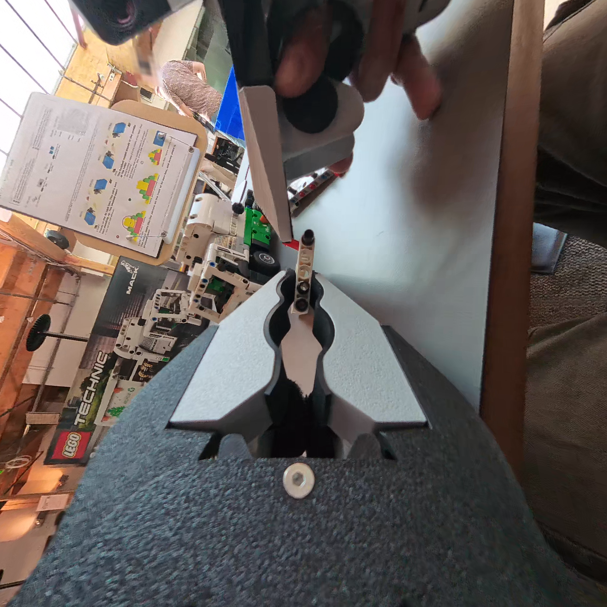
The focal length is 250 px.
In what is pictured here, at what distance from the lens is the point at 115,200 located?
0.567m

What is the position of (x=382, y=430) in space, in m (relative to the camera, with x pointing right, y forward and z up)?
(0.020, 0.063, -0.031)

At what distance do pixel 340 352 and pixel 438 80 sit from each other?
16.5 cm

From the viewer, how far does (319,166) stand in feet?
0.486

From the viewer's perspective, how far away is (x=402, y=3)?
0.389 feet

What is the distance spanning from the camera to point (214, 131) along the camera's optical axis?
3057 millimetres

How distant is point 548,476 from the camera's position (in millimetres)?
177

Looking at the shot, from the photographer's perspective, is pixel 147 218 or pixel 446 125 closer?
pixel 446 125

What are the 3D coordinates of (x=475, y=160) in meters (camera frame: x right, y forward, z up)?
(0.074, 0.110, 0.062)

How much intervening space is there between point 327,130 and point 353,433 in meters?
0.132

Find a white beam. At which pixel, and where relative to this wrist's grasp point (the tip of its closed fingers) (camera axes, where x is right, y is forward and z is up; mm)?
(303, 279), offset (0, -29, -3)

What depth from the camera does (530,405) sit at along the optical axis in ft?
0.645

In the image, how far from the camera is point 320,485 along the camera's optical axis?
49 millimetres

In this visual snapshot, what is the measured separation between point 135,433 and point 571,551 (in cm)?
26.6

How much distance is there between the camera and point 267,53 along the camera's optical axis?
0.342ft

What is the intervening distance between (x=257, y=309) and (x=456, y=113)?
13.6 centimetres

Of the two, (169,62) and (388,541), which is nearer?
(388,541)

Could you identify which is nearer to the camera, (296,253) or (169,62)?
(296,253)
